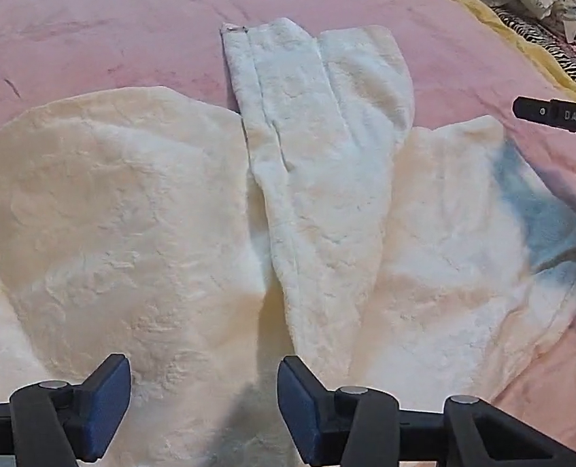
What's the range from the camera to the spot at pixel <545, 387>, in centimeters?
25.6 centimeters.

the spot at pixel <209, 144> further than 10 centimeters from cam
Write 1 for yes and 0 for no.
1

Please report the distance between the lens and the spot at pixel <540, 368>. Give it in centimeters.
26.4 centimeters.

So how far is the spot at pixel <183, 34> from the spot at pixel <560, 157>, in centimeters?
37.2 centimeters.

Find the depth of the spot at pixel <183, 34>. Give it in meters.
0.354 meters.

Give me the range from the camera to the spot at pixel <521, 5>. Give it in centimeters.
92.5 centimeters.

